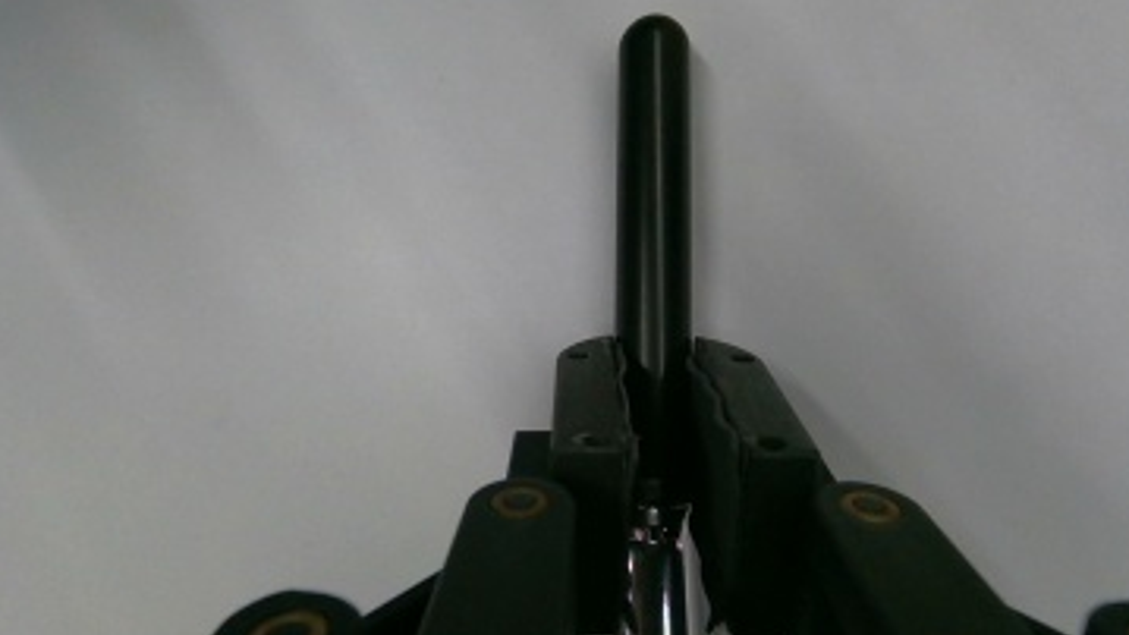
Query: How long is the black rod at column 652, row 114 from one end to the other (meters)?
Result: 0.063 meters
